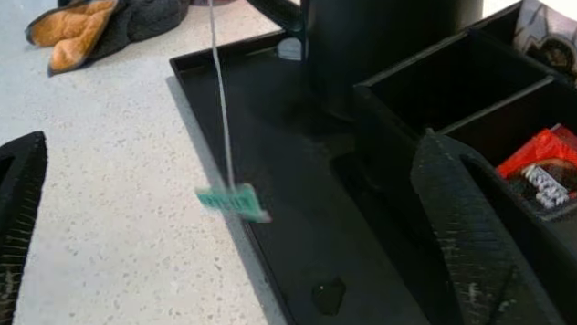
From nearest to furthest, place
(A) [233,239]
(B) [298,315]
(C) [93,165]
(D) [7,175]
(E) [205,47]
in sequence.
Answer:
(D) [7,175]
(B) [298,315]
(A) [233,239]
(C) [93,165]
(E) [205,47]

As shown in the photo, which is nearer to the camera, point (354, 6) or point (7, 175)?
point (7, 175)

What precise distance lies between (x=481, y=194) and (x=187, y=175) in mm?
370

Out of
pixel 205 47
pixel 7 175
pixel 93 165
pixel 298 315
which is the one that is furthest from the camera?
pixel 205 47

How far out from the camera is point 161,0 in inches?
26.05

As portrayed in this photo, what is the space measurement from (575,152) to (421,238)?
0.09 m

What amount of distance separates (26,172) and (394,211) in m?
0.30

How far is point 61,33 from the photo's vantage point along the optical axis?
65.5 centimetres

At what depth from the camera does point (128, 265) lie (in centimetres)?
38.7

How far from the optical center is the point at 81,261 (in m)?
0.39

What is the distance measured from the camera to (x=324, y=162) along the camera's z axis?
1.428 feet

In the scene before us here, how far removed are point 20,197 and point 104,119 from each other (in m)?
0.46

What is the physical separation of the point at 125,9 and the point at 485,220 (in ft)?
2.04

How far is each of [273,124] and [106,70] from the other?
0.765 ft

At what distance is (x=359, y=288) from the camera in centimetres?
34.2

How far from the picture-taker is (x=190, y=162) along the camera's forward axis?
1.543 ft

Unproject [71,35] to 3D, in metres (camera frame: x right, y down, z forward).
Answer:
(-0.251, -0.148, 0.655)

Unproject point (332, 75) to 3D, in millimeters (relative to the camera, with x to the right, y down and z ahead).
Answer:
(31, -66, 460)

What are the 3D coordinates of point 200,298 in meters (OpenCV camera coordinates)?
(-0.055, 0.083, 0.357)

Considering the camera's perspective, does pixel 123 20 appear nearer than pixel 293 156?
No

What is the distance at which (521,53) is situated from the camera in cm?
37.0

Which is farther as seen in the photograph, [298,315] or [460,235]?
[298,315]

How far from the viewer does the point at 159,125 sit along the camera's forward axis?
517mm
